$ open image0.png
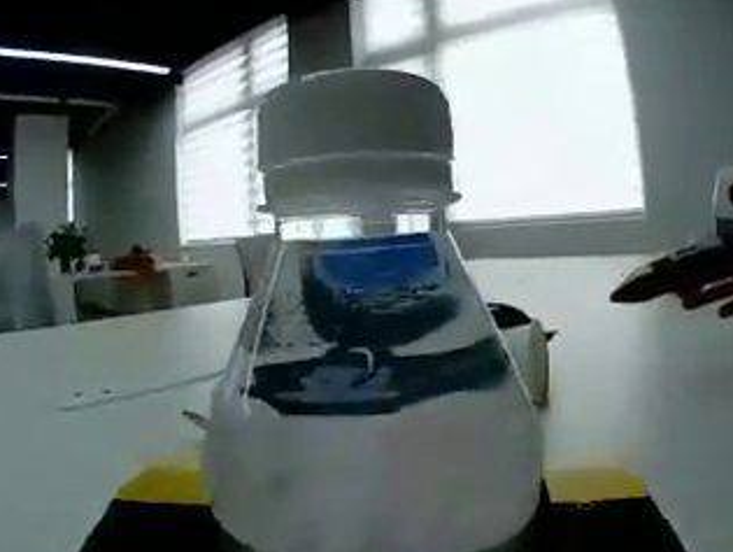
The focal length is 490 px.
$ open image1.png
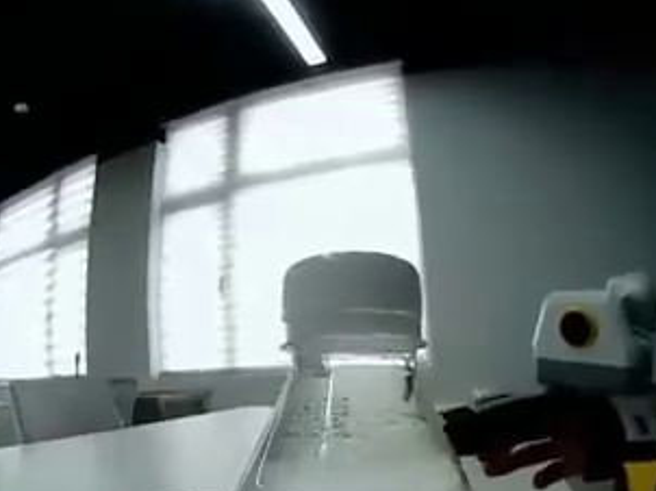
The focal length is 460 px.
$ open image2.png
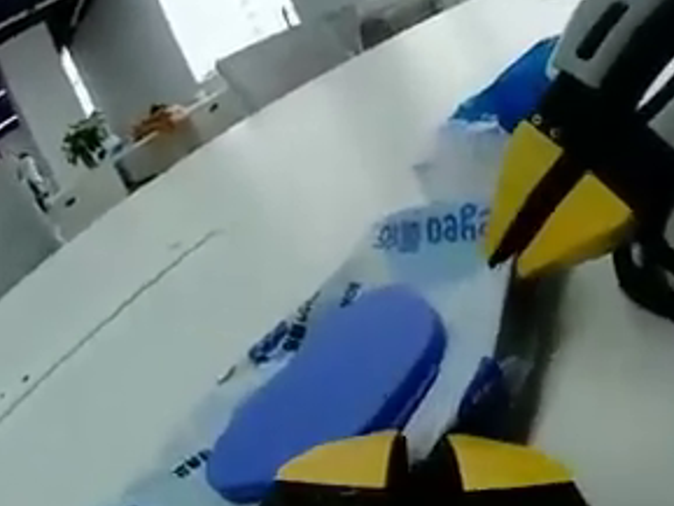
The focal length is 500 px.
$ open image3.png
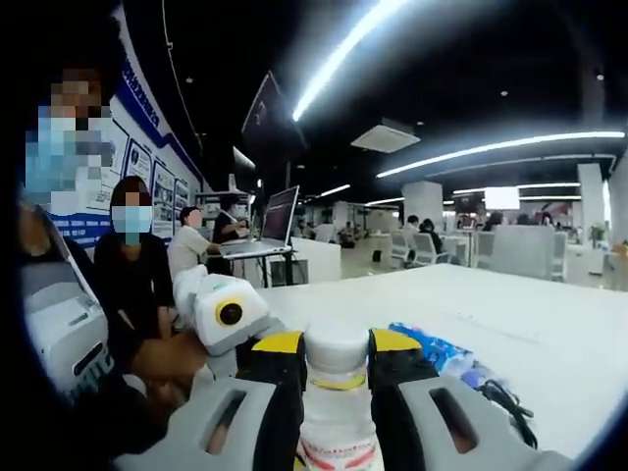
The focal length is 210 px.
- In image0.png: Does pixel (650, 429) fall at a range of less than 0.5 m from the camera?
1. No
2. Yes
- 2
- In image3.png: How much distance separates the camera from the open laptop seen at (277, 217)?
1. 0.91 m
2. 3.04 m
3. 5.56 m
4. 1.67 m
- 1
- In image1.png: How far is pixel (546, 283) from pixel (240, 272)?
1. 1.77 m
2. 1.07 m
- 1
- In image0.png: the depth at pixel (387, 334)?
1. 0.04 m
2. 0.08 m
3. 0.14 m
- 2
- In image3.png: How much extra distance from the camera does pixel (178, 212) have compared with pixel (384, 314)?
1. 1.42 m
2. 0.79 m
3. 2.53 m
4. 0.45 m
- 3
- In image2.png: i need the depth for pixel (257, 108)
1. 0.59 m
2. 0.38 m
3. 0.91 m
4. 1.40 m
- 4
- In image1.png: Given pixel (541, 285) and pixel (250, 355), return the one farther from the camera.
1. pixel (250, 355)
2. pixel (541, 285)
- 1
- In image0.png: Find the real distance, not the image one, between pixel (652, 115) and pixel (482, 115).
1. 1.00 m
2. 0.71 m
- 1
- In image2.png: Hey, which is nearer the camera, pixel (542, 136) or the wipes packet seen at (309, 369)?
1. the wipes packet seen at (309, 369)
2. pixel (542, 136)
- 2
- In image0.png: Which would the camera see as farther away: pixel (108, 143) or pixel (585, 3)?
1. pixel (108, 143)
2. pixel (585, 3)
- 1
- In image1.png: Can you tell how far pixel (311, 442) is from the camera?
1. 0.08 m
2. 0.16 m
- 1
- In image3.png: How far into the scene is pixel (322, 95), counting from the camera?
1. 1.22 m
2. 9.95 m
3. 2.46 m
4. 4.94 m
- 3
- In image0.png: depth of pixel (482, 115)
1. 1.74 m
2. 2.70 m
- 2
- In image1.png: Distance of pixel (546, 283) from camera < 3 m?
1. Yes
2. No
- 1
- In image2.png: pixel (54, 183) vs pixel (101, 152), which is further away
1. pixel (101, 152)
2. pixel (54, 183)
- 2
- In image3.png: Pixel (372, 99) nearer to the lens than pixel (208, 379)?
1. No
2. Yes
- 1
